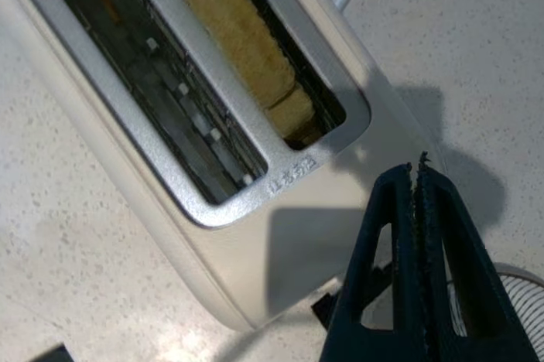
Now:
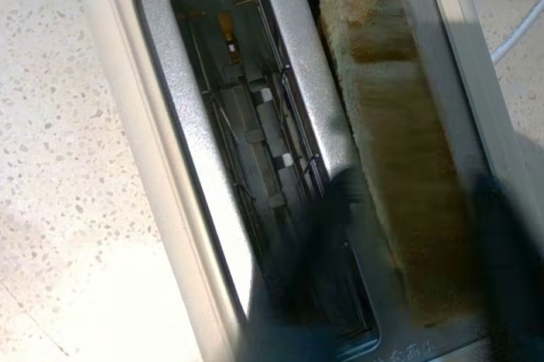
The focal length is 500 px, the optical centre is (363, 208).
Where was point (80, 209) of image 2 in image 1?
[36, 203]
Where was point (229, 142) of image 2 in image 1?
[111, 53]
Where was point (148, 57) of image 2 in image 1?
[31, 4]
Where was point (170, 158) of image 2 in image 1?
[68, 71]
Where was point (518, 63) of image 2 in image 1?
out of view
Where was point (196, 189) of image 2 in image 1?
[95, 89]
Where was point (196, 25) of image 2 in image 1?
out of view
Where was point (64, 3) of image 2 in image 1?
out of view
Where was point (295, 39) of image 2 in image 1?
out of view
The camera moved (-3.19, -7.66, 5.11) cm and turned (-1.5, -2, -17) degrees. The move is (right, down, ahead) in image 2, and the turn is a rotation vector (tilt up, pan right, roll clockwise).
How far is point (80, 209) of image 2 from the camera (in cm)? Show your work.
Match in image 1: (36, 203)
Lens distortion: small
Without the rotation = (36, 203) rotated by (1.5, 2, 17) degrees = (76, 99)
Disparity in y = 99 - 209 = -110 px
Pixels from centre = 99 - 208 = -109 px
Depth = (focal length * move down - pixels from centre * move ahead) / disparity = (500 * (-7.66) - (-109) * 5.11) / (-110) = (-3830 - (-556.99)) / (-110) = -3273.01 / (-110) = 29.8 cm
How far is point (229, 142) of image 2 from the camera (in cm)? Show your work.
Match in image 1: (111, 53)
Lens distortion: small
Without the rotation = (111, 53) rotated by (1.5, 2, 17) degrees = (187, -23)
Disparity in y = -23 - 142 = -165 px
Pixels from centre = -23 - 208 = -231 px
Depth = (focal length * move down - pixels from centre * move ahead) / disparity = (500 * (-7.66) - (-231) * 5.11) / (-165) = (-3830 - (-1180.41)) / (-165) = -2649.59 / (-165) = 16.1 cm
